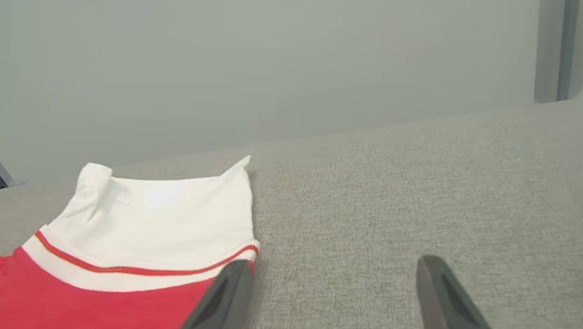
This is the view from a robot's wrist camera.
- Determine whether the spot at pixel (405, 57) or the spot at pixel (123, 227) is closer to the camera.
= spot at pixel (123, 227)
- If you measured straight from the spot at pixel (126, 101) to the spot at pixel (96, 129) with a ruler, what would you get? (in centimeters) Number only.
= 8
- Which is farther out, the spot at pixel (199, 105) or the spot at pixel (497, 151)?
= spot at pixel (199, 105)
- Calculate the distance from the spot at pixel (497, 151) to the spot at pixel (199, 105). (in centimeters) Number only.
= 42
